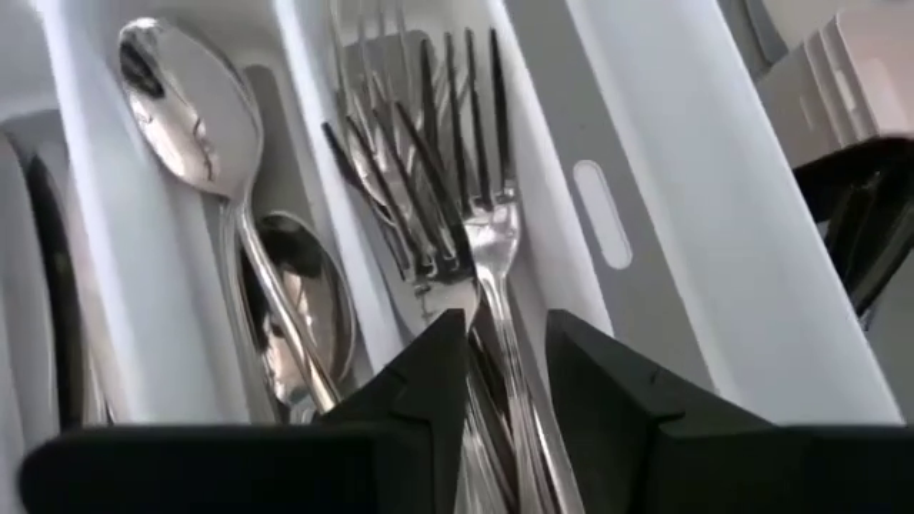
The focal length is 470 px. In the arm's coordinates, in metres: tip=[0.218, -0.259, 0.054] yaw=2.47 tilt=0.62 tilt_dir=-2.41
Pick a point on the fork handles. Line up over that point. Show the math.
Fork handles: at (506, 334)
Spot straight below the gripper: (478, 342)
Gap right in the image ~ 0.008 m
Gap up in the image ~ 0.003 m
Image right, in the arm's axes = (cos(yaw), sin(yaw)) = (cos(2.47), sin(2.47)) = (-0.783, 0.622)
Image up, in the arm's axes = (-sin(yaw), cos(yaw)) = (-0.622, -0.783)
Move = gap right * image right + gap up * image up = 0.008 * (-0.783, 0.622) + 0.003 * (-0.622, -0.783) = (-0.008, 0.003) m
Target = tip + move = (0.218, -0.259) + (-0.008, 0.003) = (0.210, -0.256) m
Distance to move = sqrt((-0.008)**2 + 0.003**2) = 0.009 m
Already lined up (within 0.02 m)? 0.009 < 0.02, so yes
